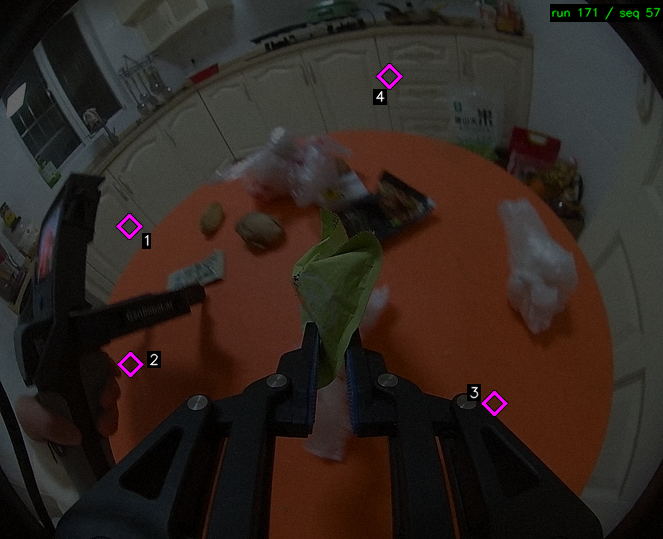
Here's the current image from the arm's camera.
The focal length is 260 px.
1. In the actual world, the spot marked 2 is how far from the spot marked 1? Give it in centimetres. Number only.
123.2
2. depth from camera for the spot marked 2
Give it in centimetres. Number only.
19.5
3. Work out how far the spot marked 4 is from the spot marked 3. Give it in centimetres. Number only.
142.8
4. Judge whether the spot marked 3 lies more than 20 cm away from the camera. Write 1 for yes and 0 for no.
0
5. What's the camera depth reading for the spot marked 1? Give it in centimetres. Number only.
103.8
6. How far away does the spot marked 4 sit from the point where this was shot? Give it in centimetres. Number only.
103.0
